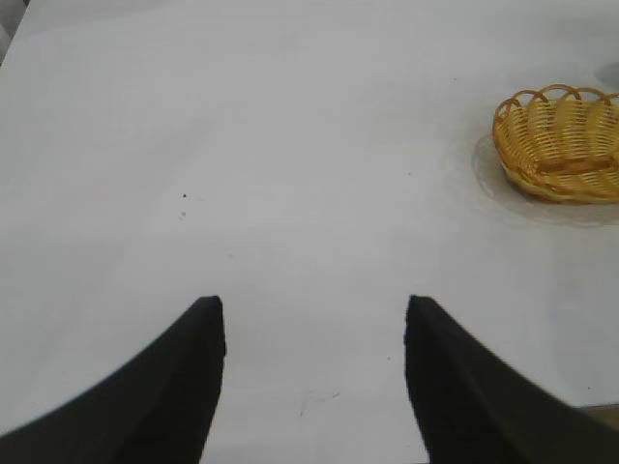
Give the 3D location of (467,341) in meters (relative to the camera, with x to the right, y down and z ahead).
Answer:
(0.030, 0.024, 0.098)

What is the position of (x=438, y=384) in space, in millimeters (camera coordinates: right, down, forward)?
(24, 32, 98)

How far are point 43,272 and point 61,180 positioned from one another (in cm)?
8.6

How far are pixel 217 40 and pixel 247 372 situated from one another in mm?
356

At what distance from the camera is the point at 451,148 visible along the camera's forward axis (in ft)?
1.472

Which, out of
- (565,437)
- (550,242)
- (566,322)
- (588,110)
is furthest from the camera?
(588,110)

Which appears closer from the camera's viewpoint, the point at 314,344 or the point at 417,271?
the point at 314,344

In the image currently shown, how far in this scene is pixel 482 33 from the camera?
1.808ft

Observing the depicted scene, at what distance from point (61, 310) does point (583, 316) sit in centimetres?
36.4

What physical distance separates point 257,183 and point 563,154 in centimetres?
25.8

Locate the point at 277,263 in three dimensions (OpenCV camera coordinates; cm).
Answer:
(-2.9, 3.3, 37.3)

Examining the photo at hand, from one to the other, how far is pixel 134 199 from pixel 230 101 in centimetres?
13.6

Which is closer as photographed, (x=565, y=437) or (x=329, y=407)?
(x=565, y=437)

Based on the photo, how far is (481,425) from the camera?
0.075 meters

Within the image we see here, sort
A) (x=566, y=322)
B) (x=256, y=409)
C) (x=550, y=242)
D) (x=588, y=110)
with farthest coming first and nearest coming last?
(x=588, y=110)
(x=550, y=242)
(x=566, y=322)
(x=256, y=409)

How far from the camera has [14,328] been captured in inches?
13.25

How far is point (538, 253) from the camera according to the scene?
1.268 ft

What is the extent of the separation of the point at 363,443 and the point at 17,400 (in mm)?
213

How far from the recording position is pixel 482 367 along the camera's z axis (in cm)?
8.8

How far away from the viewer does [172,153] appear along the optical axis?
1.418 feet

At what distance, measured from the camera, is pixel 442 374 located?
9.5 centimetres

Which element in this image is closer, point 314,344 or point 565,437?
point 565,437

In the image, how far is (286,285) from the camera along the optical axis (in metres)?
0.363
